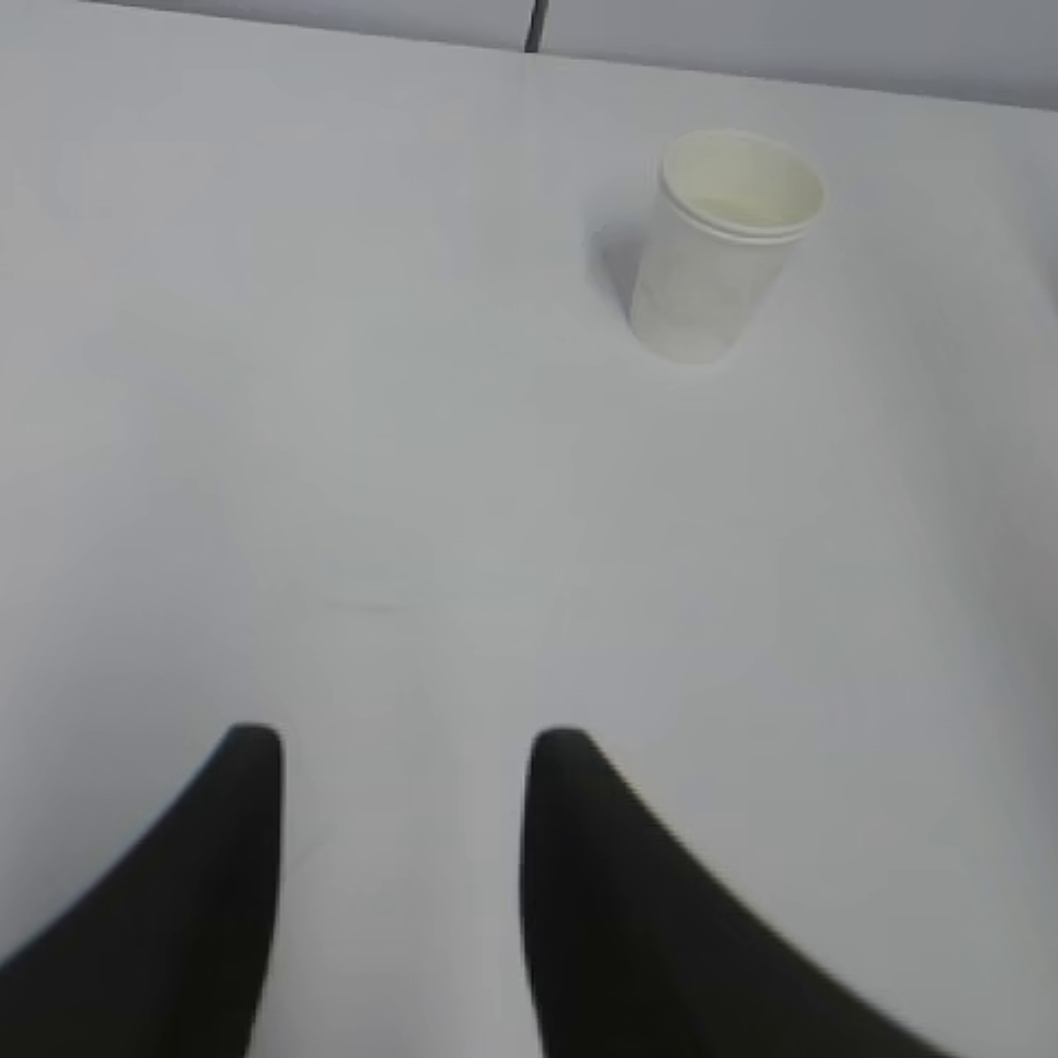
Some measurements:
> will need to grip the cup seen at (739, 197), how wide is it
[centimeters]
6.0
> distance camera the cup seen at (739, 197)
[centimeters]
50.7
